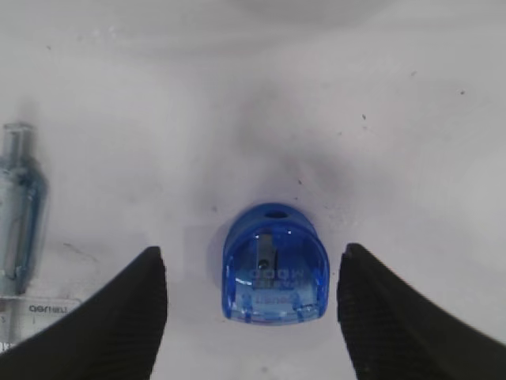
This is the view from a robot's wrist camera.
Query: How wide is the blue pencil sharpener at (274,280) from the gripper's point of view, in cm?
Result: 3.5
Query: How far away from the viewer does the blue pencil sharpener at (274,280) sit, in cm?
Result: 12.6
